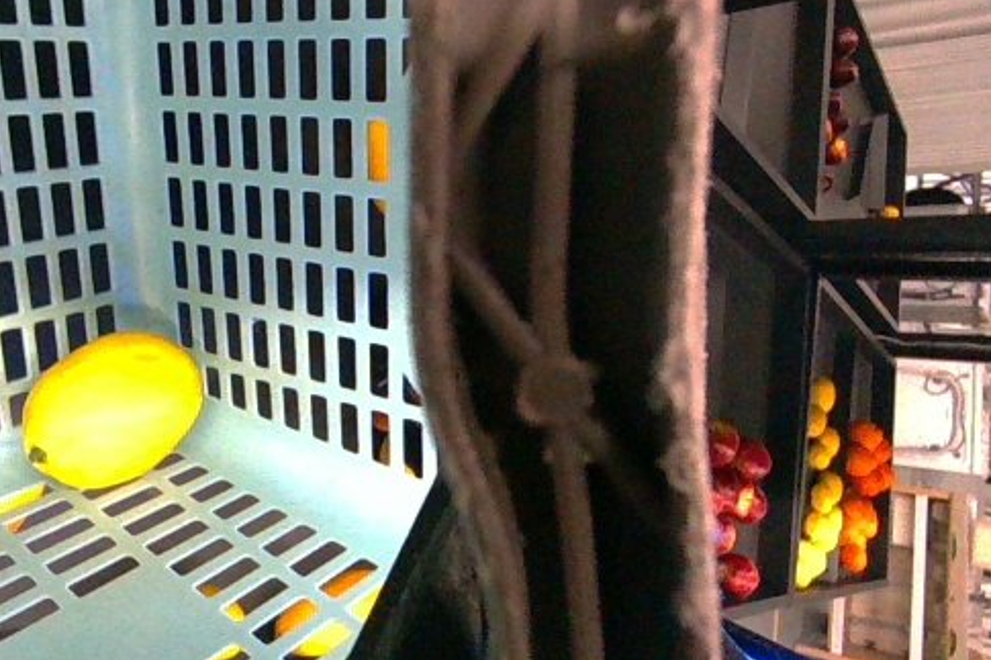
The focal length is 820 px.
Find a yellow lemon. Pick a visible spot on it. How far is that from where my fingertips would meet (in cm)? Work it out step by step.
Where the fingertips would meet: pixel (496, 470), depth: about 10.2 cm
Yellow lemon: pixel (113, 409), depth: about 31.4 cm
Forward = object depth - fingertip depth = 31.4 - 10.2 = 21.2 cm
Right of the fingertips: about -12.9 cm
Down from the fingertips: about 2.1 cm
Distance = sqrt(forward^2 + right^2 + down^2) = sqrt(21.2^2 + (-12.9)^2 + 2.1^2) = 24.9 cm
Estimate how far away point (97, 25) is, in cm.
31.8
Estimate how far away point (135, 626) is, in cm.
25.6
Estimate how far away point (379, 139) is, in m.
0.27
